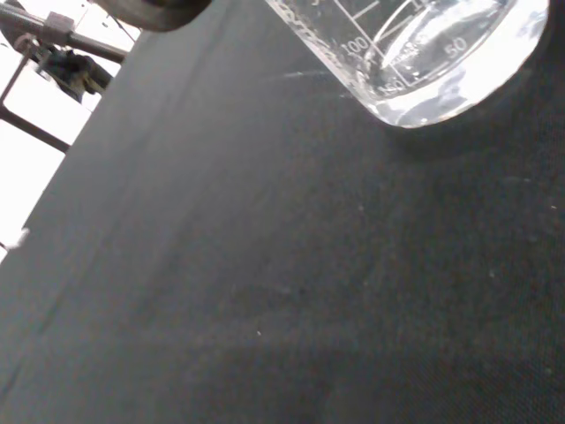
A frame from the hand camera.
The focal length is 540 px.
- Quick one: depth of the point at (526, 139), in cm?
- The camera is 14.2 centimeters from the point at (526, 139).
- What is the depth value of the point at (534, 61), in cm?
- Maybe 15.5 centimeters.
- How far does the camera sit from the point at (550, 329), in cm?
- Around 11.1 centimeters.
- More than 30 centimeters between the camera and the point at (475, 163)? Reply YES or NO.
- NO
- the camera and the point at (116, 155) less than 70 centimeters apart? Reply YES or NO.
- YES
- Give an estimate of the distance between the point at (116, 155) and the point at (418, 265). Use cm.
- approx 34.1 centimeters
